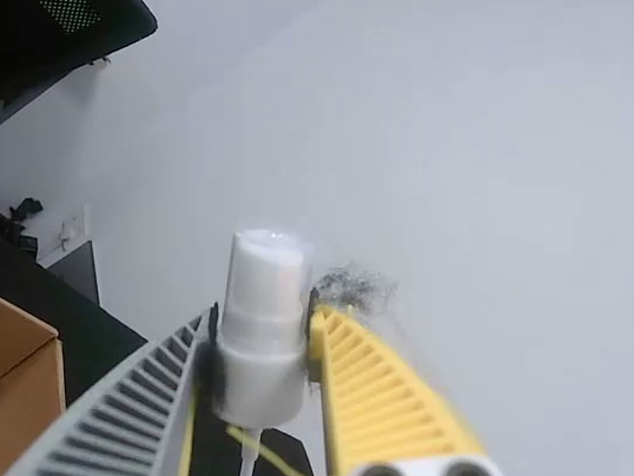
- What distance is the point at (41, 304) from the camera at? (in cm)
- 42 cm
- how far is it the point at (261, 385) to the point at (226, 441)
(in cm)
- 49 cm
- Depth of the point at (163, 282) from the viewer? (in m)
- 1.04 m
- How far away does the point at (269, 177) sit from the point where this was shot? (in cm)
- 106 cm
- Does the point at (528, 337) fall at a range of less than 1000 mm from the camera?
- yes
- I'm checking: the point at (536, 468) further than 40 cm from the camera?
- yes
